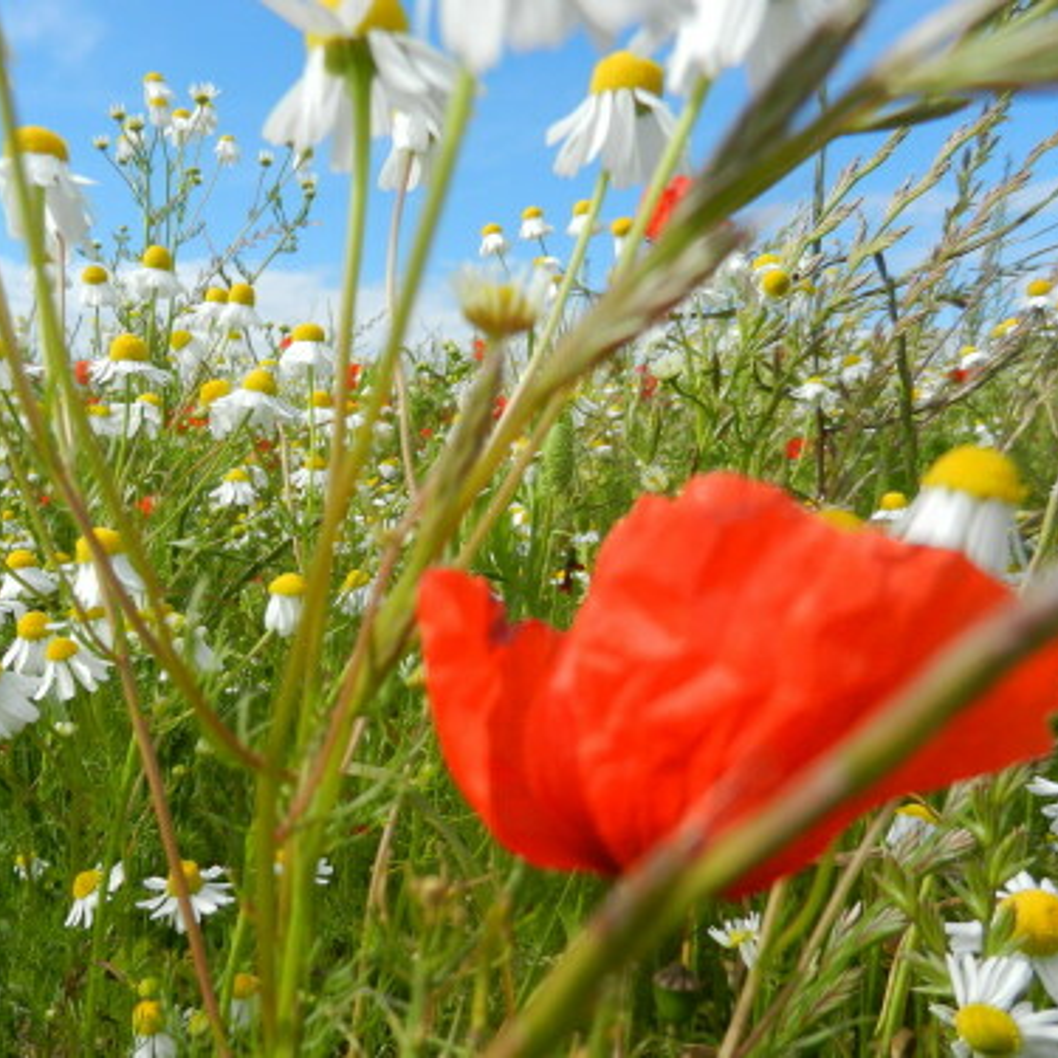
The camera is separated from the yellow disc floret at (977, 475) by 15.4 centimetres.
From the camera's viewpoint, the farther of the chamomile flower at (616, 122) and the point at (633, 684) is the chamomile flower at (616, 122).
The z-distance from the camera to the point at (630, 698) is 9.0 centimetres.
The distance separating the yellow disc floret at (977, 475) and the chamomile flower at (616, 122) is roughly 5.0 centimetres.
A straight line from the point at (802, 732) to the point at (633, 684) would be 1.0 centimetres long.
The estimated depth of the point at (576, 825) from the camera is 9.5 centimetres.
